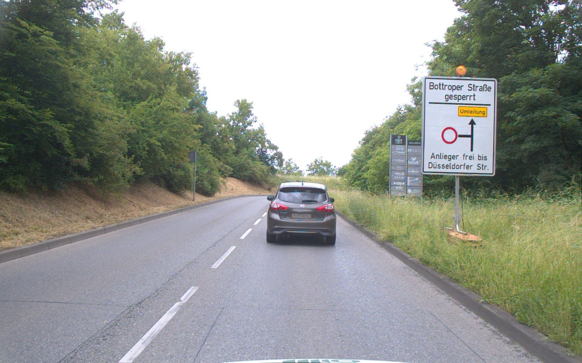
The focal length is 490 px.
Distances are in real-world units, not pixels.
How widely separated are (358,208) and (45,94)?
10870mm

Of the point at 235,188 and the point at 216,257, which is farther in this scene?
the point at 235,188

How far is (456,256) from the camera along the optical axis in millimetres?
7494

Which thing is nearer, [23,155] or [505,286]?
[505,286]

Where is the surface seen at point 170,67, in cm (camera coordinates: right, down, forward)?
(-634, -537, 2479)

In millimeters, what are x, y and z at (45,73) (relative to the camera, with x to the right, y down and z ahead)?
(-7312, -2921, 14266)

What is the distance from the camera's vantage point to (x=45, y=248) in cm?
987

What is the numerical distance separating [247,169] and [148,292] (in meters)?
54.0

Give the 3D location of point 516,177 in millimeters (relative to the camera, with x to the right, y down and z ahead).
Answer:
(10844, -62, 24027)

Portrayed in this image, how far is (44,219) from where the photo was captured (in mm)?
13648

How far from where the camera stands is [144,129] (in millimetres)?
22466

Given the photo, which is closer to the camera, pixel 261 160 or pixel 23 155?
pixel 23 155

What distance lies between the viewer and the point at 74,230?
11.9 m

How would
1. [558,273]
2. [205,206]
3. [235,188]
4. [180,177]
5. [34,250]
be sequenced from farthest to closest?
[235,188] → [180,177] → [205,206] → [34,250] → [558,273]

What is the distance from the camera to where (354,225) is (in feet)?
60.2

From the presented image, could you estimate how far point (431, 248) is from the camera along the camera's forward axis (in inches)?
337

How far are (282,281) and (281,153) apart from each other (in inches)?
2539

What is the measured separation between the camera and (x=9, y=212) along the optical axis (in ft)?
41.6

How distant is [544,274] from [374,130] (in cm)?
3156

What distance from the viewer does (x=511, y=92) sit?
1915 cm

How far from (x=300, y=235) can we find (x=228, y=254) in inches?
82.3

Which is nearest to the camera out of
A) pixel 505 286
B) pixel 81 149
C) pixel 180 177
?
pixel 505 286

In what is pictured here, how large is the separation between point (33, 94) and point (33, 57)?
8.55 ft
